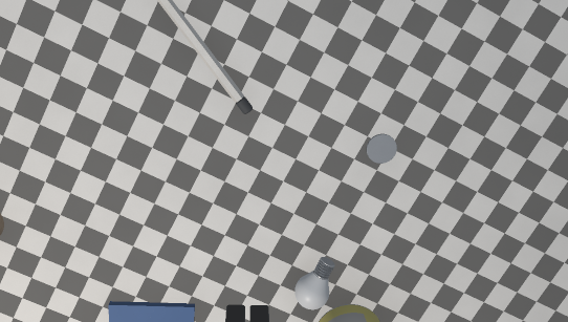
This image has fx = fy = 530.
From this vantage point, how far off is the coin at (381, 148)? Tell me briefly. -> 0.379 metres or so.
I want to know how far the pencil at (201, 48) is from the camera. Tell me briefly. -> 0.339 metres from the camera.
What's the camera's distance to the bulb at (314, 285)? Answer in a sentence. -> Its depth is about 0.388 metres.
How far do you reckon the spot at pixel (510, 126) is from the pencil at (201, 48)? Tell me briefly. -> Estimated: 0.224 metres.
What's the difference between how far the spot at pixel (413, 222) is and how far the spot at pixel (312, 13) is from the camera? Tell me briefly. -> Just about 0.056 metres.
